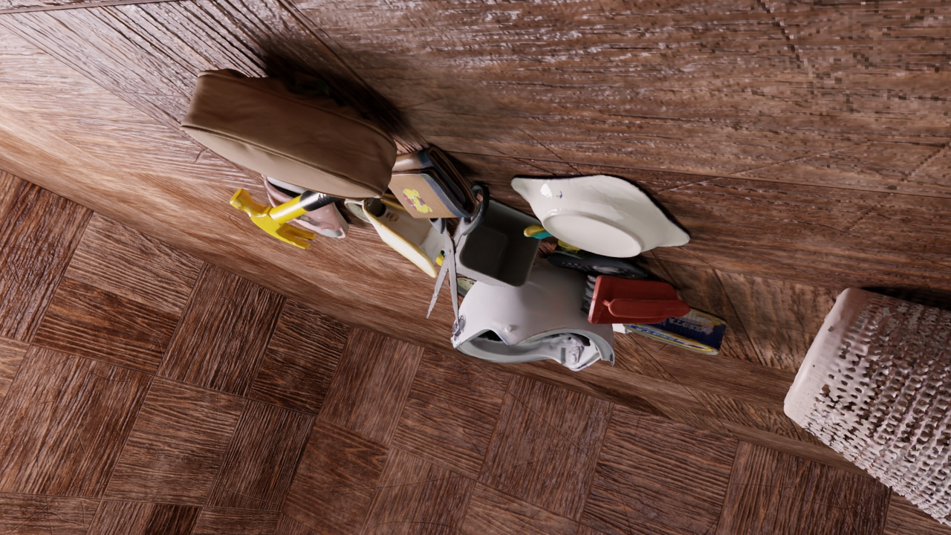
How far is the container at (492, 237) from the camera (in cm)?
87.3
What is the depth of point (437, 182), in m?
0.76
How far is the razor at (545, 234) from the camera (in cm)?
81.9
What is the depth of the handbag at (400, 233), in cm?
100.0
